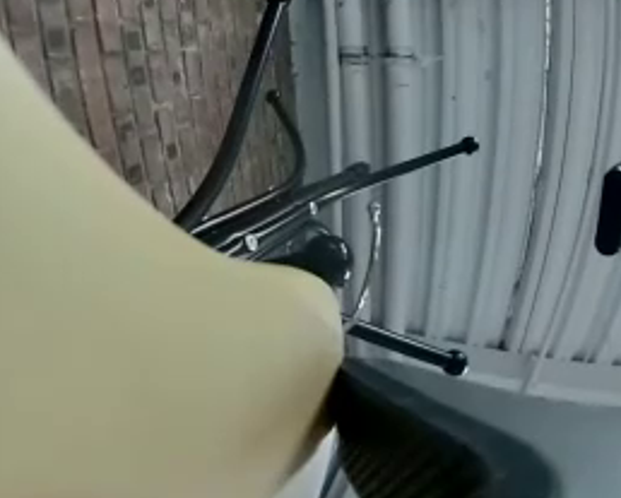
[request] Point column 200, row 99 or point column 489, row 330: which one is nearer the camera?
[reply] point column 200, row 99
[request] Say how far point column 504, row 357 is from point column 453, row 162.
[reply] 3.6 feet
[request] Is point column 530, row 256 less than 2.5 feet out from the lens?
[reply] no
[request] Give me the range from the camera to point column 540, row 350.
[reply] 5.2 feet
[request] Who's closer to the camera, point column 453, row 162 or point column 504, row 357?
[reply] point column 453, row 162
